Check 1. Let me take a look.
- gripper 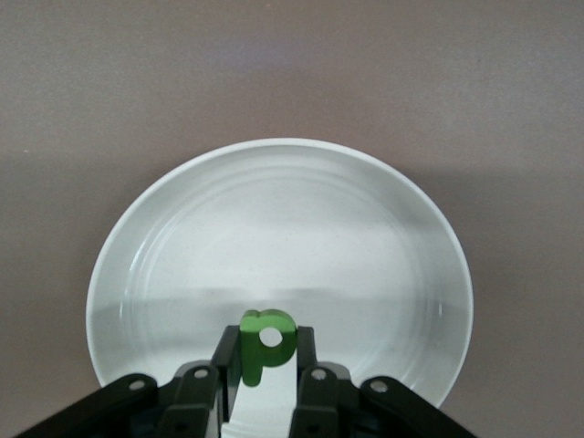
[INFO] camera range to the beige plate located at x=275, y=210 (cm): 18.5
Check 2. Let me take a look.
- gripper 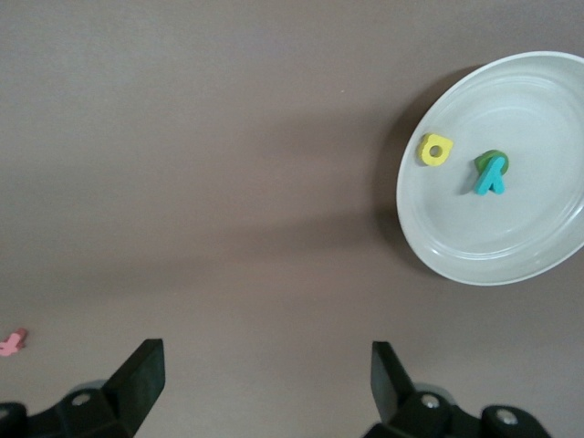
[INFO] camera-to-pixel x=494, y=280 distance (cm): 33.0
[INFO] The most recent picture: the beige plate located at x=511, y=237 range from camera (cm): 33.3
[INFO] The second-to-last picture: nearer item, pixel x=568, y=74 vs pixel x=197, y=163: pixel x=197, y=163
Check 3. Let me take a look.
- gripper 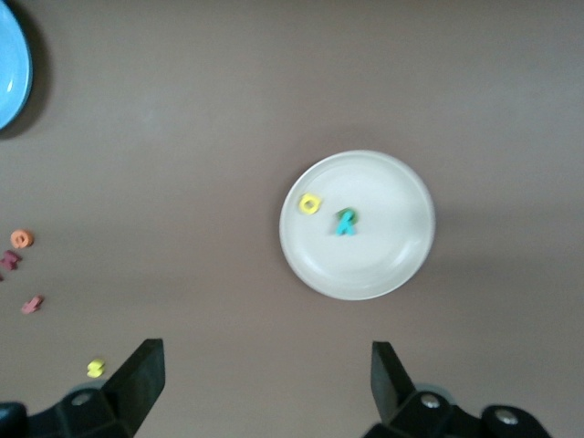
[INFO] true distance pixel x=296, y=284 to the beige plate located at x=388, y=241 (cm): 14.2
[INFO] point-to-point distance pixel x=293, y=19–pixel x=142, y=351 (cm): 43.4
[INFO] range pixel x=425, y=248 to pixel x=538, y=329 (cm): 21.3
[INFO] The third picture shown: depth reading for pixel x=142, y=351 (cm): 13.5
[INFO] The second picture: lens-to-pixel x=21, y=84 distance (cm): 27.1
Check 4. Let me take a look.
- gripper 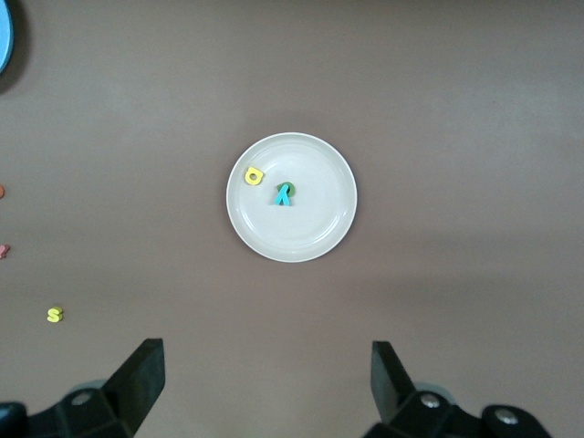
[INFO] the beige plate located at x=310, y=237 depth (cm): 56.5
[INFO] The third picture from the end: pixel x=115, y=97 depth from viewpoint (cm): 27.7
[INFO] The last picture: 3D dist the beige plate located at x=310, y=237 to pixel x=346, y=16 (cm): 33.3
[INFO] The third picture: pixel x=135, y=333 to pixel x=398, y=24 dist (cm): 56.5
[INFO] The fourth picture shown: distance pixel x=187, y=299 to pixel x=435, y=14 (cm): 58.7
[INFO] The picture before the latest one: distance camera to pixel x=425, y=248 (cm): 46.2
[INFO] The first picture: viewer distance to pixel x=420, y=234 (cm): 18.3
